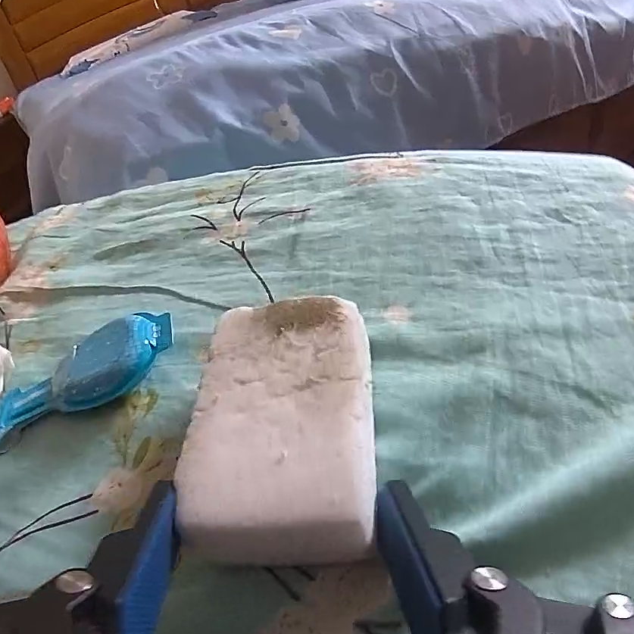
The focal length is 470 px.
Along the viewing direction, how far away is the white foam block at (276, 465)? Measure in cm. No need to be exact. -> Maybe 11 cm.
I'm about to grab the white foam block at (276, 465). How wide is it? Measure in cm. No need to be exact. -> I'd say 5 cm.
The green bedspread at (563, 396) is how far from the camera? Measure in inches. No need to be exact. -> Somewhere near 5 in.
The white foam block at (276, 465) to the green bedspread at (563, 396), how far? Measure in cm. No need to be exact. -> About 9 cm, straight-line.
